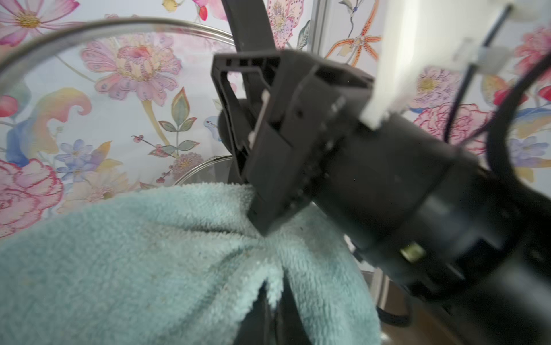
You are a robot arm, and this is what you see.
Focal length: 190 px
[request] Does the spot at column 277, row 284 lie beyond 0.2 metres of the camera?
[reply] no
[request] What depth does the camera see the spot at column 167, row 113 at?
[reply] about 0.427 metres
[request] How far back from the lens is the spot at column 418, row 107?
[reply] about 0.496 metres
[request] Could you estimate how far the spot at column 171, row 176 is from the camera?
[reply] about 0.508 metres
